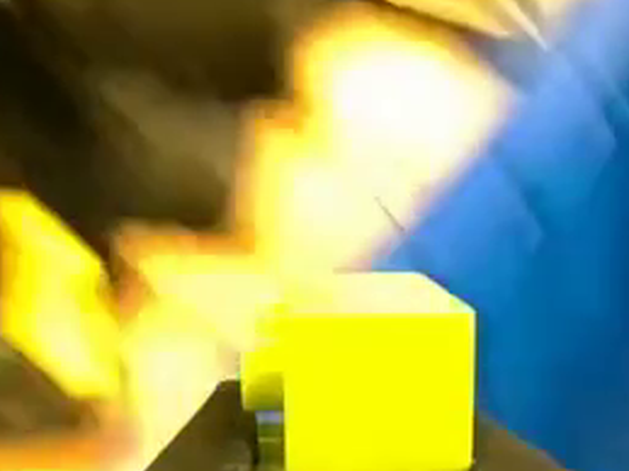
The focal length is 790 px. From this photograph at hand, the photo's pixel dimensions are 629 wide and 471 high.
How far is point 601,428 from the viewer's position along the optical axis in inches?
13.11

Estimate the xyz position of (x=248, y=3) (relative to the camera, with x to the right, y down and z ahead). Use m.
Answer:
(-0.016, -0.056, 0.195)

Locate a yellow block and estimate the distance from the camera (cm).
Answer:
(375, 426), 8.3 cm

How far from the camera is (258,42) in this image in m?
0.199

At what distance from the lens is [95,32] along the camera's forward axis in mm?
194

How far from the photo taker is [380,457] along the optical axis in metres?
0.083

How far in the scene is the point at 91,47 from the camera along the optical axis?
196 mm

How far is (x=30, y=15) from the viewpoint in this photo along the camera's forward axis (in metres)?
0.190

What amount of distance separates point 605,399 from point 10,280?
0.245 m

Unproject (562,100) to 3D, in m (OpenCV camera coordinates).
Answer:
(0.061, -0.033, 0.199)

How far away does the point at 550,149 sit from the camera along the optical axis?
0.204 metres

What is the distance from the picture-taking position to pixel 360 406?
0.083 meters

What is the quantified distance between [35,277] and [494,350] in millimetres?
151
